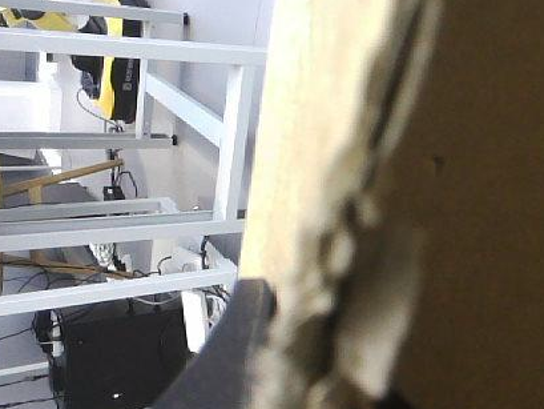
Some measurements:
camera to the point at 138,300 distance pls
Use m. 2.31
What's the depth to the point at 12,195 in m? 3.27
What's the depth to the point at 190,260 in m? 2.50
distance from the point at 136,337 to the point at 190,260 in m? 0.36
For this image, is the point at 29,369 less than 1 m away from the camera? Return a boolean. false
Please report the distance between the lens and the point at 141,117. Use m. 3.16
